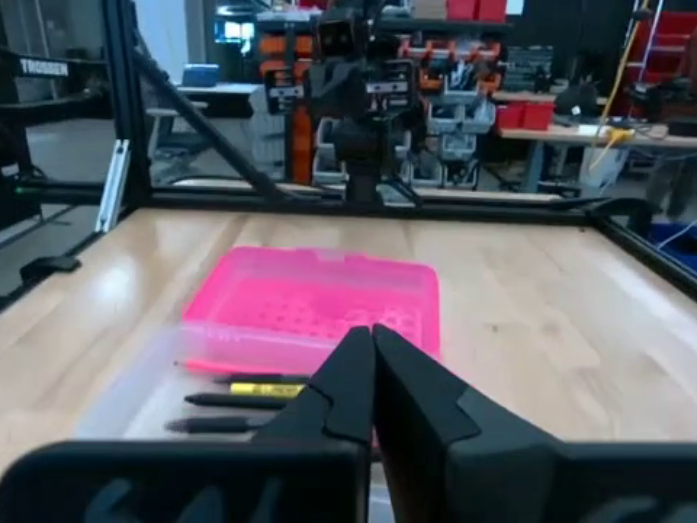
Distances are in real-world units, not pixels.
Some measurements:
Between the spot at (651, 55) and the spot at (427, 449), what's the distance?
431.2cm.
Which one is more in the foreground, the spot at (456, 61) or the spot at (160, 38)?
The spot at (456, 61).
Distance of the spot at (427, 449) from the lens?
6.5cm.
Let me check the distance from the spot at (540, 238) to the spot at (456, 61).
156.7cm.
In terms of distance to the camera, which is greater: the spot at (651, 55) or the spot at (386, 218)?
The spot at (651, 55).
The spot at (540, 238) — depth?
69.2cm.
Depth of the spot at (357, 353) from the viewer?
8.9cm.
